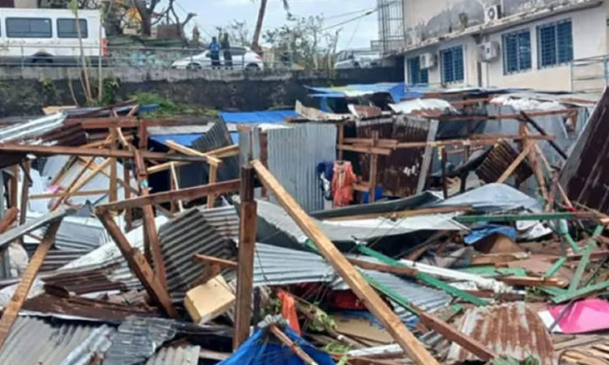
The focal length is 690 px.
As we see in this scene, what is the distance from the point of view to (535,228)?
396 inches

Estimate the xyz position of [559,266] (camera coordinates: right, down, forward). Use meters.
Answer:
(3.01, 0.99, 8.19)

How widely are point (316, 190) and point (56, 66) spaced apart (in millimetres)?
11743

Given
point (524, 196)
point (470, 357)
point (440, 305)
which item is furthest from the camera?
point (524, 196)

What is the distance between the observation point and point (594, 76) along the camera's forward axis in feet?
62.2

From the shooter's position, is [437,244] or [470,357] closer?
[470,357]

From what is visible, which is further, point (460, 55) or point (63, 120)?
point (460, 55)

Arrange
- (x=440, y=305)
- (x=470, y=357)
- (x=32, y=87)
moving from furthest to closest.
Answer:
1. (x=32, y=87)
2. (x=440, y=305)
3. (x=470, y=357)

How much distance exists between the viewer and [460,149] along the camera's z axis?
14.0 meters

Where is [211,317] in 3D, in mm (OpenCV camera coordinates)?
(-743, 1079, 5538)

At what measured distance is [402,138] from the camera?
1306 cm

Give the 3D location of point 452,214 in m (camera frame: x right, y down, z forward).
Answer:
(1.98, 0.43, 9.25)

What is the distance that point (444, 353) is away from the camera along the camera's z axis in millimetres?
5489

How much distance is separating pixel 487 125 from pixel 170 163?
795 centimetres

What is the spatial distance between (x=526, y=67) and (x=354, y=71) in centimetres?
647

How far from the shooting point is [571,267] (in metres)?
8.41

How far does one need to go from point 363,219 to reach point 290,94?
14.2 meters

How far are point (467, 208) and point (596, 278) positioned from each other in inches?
86.4

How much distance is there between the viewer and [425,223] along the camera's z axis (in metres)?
8.62

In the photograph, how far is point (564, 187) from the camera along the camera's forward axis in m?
11.6

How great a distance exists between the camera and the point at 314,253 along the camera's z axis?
7.04 m

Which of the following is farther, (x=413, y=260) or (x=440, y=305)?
(x=413, y=260)

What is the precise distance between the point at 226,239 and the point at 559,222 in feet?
17.9
